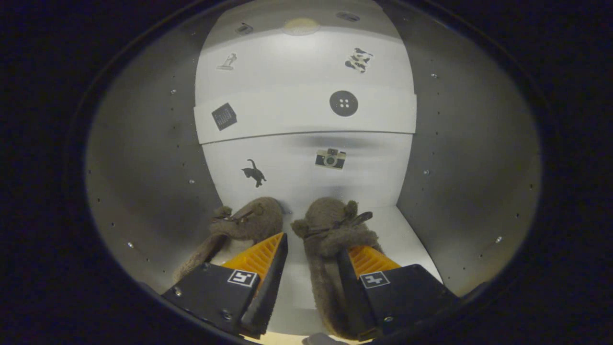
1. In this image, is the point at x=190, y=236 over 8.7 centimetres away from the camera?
Yes
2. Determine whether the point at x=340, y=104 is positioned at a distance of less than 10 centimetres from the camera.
No
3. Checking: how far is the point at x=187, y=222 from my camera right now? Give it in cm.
15.2 centimetres
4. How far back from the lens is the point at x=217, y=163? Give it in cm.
21.3 centimetres
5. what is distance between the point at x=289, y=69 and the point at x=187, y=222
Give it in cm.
27.5 centimetres
